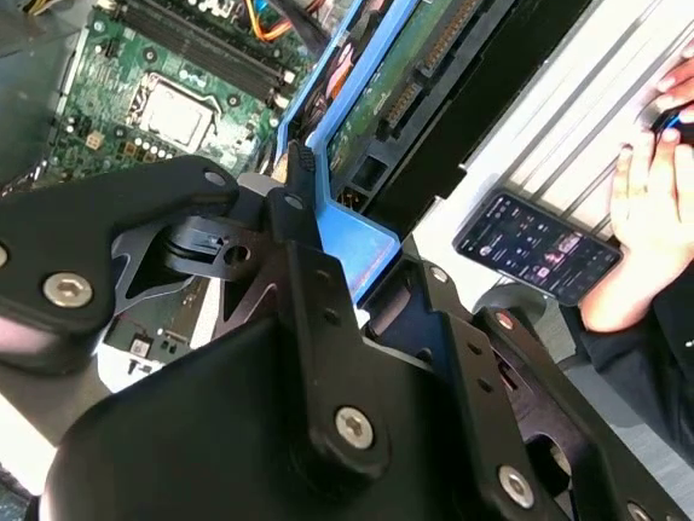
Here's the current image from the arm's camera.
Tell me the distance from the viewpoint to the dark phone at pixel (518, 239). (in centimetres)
47.1 centimetres
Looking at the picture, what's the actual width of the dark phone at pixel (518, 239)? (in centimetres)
7.8 centimetres
